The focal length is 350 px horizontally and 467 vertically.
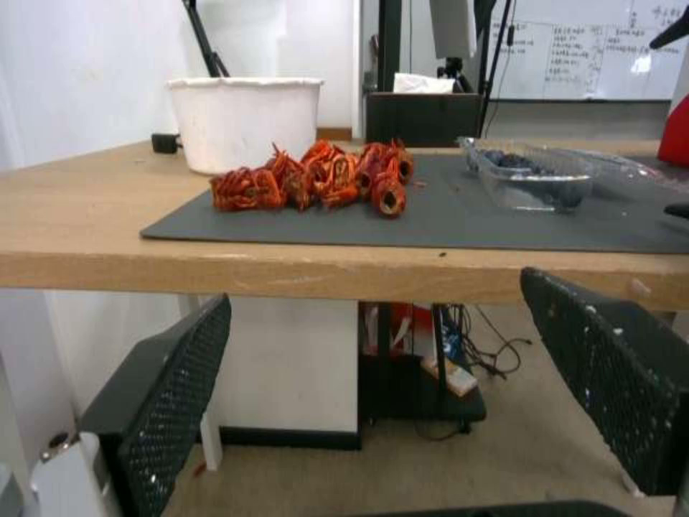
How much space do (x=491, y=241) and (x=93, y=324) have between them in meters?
1.230

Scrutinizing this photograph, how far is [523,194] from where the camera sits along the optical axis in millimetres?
324

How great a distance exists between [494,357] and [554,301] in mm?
1594

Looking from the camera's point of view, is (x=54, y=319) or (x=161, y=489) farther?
(x=54, y=319)

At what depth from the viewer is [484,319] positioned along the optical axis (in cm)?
178.7

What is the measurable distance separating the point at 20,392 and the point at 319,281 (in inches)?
46.90

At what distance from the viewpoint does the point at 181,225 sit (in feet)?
0.994

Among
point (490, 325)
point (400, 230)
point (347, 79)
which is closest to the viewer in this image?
point (400, 230)

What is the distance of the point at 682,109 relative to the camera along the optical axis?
1.656ft

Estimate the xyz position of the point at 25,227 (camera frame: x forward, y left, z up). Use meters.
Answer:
(0.310, 0.284, 0.025)

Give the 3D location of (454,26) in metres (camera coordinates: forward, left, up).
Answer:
(1.340, -0.432, 0.691)

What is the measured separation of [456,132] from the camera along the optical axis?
2.296 feet

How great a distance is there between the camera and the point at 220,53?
32.87 inches

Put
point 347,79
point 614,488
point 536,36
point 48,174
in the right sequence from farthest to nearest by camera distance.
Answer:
point 536,36, point 614,488, point 347,79, point 48,174

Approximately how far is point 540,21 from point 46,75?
275.5cm

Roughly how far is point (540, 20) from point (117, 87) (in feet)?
8.611

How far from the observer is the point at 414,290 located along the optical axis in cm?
24.3

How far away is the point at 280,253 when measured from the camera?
0.257 metres

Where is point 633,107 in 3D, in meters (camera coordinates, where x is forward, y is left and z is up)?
(2.665, -2.246, 0.911)

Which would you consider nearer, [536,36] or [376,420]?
[376,420]

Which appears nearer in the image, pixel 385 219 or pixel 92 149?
pixel 385 219

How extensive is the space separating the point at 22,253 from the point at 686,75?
0.811 metres

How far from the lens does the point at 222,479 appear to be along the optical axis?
107.1cm
